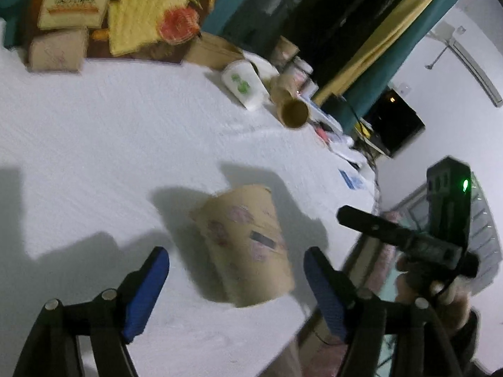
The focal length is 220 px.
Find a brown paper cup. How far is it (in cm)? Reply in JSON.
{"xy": [238, 226], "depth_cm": 15.1}
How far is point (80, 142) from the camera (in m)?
0.182
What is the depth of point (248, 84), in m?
0.381
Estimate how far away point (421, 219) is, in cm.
159.4
